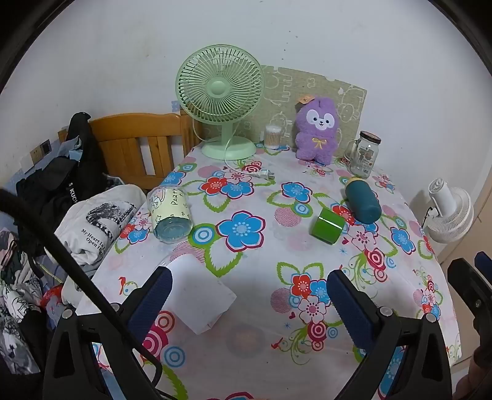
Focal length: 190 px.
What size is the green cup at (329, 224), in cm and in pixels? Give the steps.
Real size ≈ 5.2 cm
Edges: (321, 240), (335, 213)
Apparent size = √((335 - 321)² + (240 - 213)²) = 30 px
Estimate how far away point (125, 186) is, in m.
0.595
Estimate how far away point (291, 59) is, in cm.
44.4
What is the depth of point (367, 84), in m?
0.437
